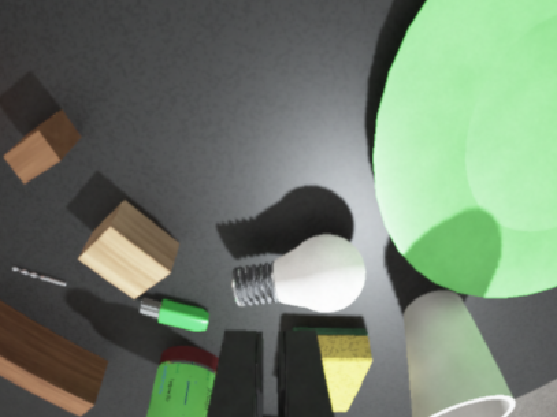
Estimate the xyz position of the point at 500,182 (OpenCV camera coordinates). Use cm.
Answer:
(13.5, -1.4, 22.0)

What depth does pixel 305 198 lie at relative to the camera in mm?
233

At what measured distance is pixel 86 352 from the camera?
0.343 metres

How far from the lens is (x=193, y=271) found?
27.1 centimetres

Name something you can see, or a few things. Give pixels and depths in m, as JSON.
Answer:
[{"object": "plug", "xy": [175, 313], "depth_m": 0.282}, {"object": "plate", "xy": [539, 104], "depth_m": 0.188}, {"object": "bottle", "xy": [177, 409], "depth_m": 0.277}, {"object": "cup", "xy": [450, 371], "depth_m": 0.221}, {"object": "block", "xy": [130, 250], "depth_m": 0.224}, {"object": "sponge", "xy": [344, 361], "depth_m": 0.283}]

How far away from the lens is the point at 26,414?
0.493m

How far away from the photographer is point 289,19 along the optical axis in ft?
0.565

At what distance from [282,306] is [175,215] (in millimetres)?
107

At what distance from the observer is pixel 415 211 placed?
222 mm

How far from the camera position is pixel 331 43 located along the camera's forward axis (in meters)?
0.179

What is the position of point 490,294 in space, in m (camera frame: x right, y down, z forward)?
(0.156, 0.066, 0.265)

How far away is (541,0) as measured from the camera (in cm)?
15.1
